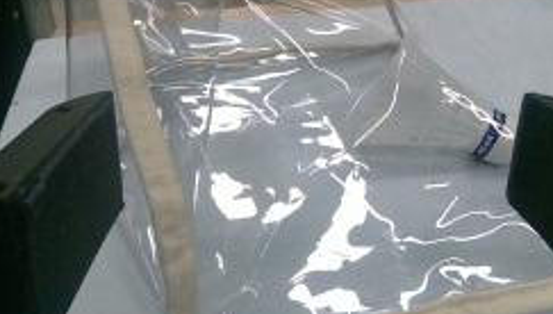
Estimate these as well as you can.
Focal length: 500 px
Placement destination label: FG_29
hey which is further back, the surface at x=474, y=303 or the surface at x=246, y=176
The surface at x=246, y=176.
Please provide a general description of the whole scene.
A transparent, crumpled plastic item with beige fabric edging lies across a pale surface and carries a small blue tag. Two dark gripper fingers are visible at the left and right edges of the view.
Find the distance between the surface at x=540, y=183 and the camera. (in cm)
10 centimeters.
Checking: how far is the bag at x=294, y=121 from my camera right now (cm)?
31 centimeters.
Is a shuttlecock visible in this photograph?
No, none is visible.
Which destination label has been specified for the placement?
The specified destination label is FG_29.
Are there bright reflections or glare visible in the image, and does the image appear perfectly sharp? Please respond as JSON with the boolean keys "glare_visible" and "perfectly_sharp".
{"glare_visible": true, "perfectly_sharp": false}
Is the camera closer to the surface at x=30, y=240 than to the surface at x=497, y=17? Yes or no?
Yes.
